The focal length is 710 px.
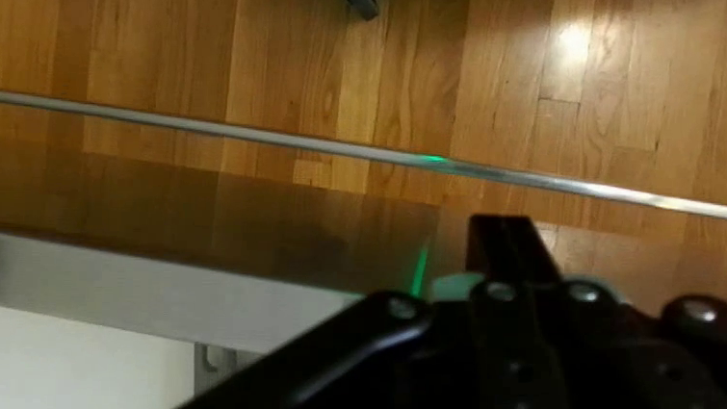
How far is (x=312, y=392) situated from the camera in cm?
10.0

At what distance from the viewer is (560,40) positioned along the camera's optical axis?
0.981m

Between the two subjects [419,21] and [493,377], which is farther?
[419,21]

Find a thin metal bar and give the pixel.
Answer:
(262, 137)

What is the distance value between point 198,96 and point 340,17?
9.66 inches

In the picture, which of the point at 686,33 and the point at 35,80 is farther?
the point at 35,80

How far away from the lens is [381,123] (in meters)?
1.029

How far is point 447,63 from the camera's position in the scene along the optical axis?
1.007 m

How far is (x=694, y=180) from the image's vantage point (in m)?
0.975

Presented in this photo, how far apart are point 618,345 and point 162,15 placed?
106.5 cm

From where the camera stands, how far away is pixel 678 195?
980 millimetres

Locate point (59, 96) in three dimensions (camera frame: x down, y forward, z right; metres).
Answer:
(-0.169, 1.103, -0.474)

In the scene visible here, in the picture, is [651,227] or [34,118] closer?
[651,227]

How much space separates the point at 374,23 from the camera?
101.6 cm

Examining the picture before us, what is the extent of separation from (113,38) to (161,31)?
0.079 metres

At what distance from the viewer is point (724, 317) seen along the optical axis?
0.119 meters

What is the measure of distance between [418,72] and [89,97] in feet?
1.677

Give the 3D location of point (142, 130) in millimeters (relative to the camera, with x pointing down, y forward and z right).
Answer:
(-115, 1094, -343)
